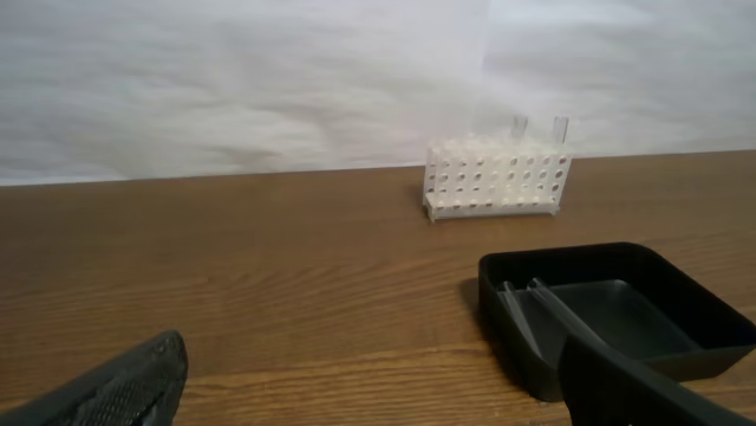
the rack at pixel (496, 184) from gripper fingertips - 0.423 metres
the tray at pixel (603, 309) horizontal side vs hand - Right
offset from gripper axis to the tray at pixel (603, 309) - Right 0.213 metres / down 0.165 metres
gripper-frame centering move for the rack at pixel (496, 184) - Right 0.148 metres / down 0.106 metres
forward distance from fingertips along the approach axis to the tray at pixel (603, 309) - 0.216 metres
